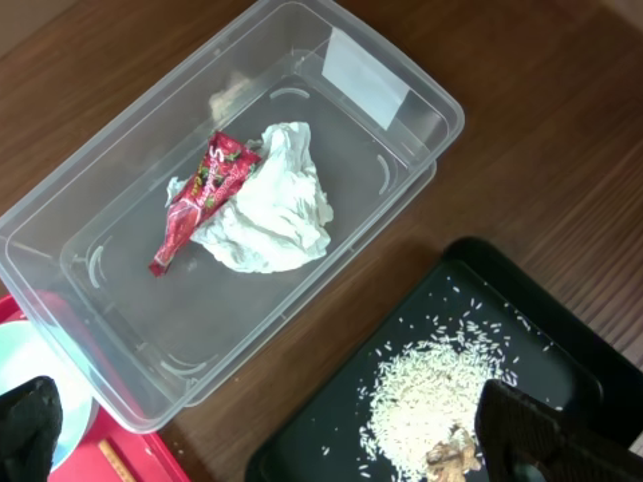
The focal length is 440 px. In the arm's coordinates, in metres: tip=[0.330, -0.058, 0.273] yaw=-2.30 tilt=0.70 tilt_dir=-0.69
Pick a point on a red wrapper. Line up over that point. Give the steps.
Red wrapper: at (228, 161)
Where the gripper would land: (279, 371)
Gap right in the image ≈ -0.044 m
Gap up in the image ≈ 0.177 m
Image right, in the arm's axes = (cos(yaw), sin(yaw)) = (cos(-2.30), sin(-2.30)) = (-0.666, -0.746)
Image up, in the arm's axes = (-sin(yaw), cos(yaw)) = (0.746, -0.666)
Move = gap right * image right + gap up * image up = -0.044 * (-0.666, -0.746) + 0.177 * (0.746, -0.666) = (0.161, -0.085) m
Target = tip + move = (0.330, -0.058) + (0.161, -0.085) = (0.491, -0.143) m
Length of the move = sqrt(0.161^2 + (-0.085)^2) = 0.182 m
Lined up to begin with (within 0.02 m)? 0.182 >= 0.02, so no
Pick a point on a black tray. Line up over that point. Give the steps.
Black tray: at (576, 375)
Where the gripper would land: (279, 371)
Gap right in the image ≈ 0.250 m
Gap up in the image ≈ -0.002 m
Image right, in the arm's axes = (cos(yaw), sin(yaw)) = (cos(-2.30), sin(-2.30)) = (-0.666, -0.746)
Image up, in the arm's axes = (-sin(yaw), cos(yaw)) = (0.746, -0.666)
Move = gap right * image right + gap up * image up = 0.250 * (-0.666, -0.746) + (-0.002) * (0.746, -0.666) = (-0.168, -0.185) m
Target = tip + move = (0.330, -0.058) + (-0.168, -0.185) = (0.162, -0.243) m
Length of the move = sqrt((-0.168)^2 + (-0.185)^2) = 0.250 m
Lined up to begin with (within 0.02 m)? 0.250 >= 0.02, so no
